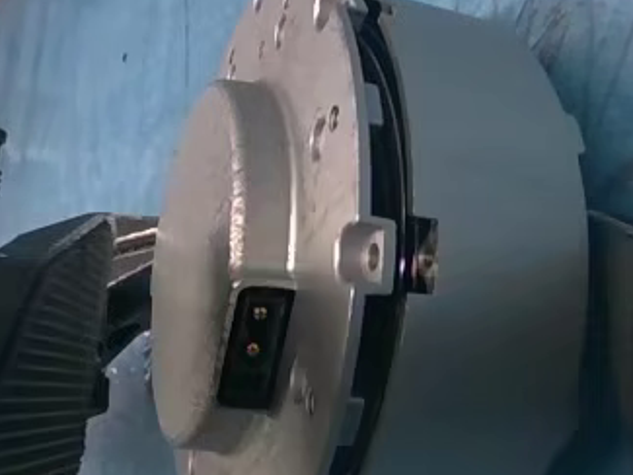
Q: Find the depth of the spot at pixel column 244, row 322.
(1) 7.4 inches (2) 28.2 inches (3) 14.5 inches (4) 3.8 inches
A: (4) 3.8 inches
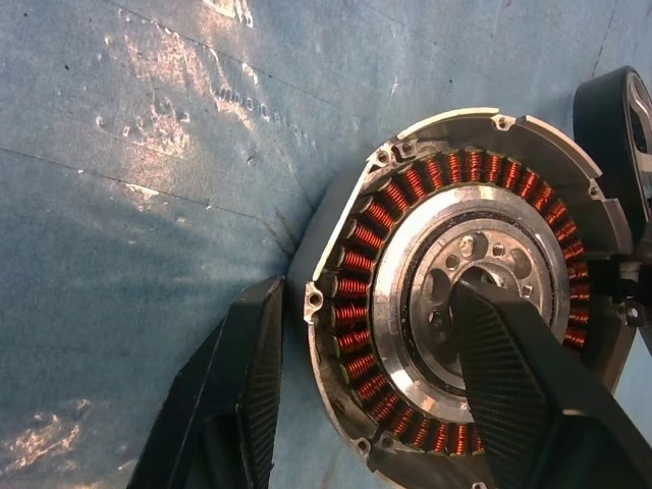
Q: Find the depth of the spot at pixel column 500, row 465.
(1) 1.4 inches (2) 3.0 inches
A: (2) 3.0 inches
